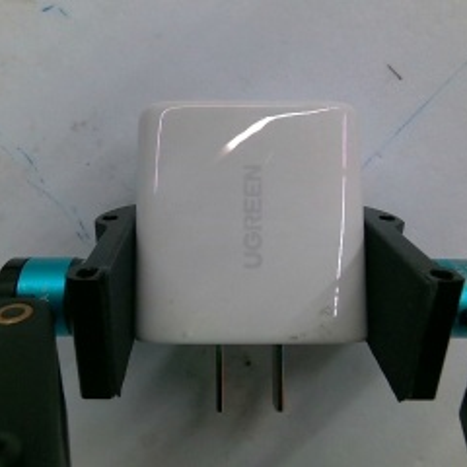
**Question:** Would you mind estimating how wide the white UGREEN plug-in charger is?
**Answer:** 0.043 m

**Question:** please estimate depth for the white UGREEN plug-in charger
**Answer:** 0.080 m

